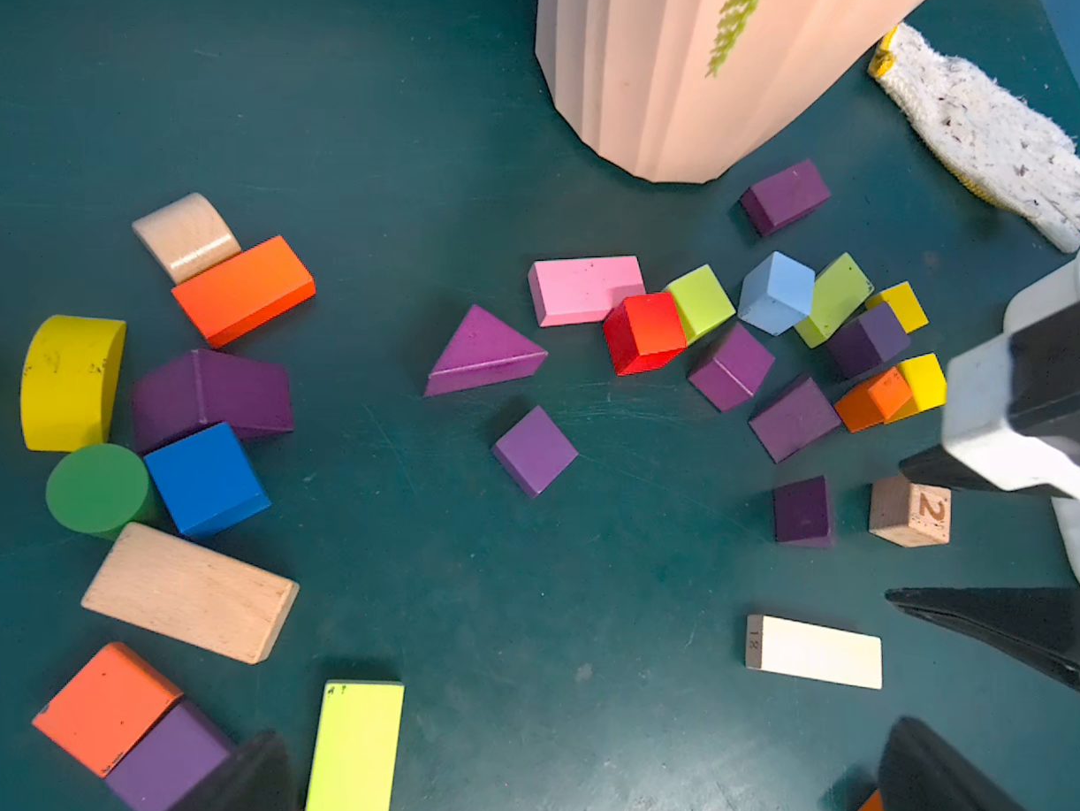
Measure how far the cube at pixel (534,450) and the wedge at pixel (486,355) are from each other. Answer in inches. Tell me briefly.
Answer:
Straight-line distance, the cube at pixel (534,450) to the wedge at pixel (486,355): 1.9 in.
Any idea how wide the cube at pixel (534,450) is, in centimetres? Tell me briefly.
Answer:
Width-wise, the cube at pixel (534,450) comes in at 3.0 cm.
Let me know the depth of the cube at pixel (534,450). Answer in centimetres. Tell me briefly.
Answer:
Seen from the camera, the cube at pixel (534,450) lies at a depth of 27.8 cm.
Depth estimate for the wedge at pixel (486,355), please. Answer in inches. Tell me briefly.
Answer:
From the viewpoint of this photo, the wedge at pixel (486,355) is 10.5 in away.
